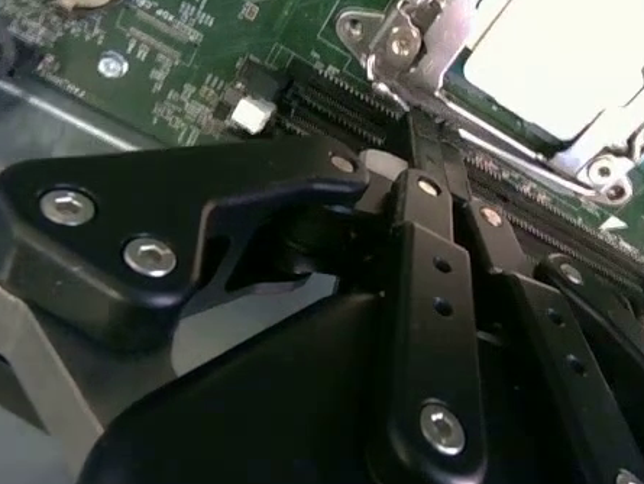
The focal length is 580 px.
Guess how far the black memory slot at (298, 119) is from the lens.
6.4in

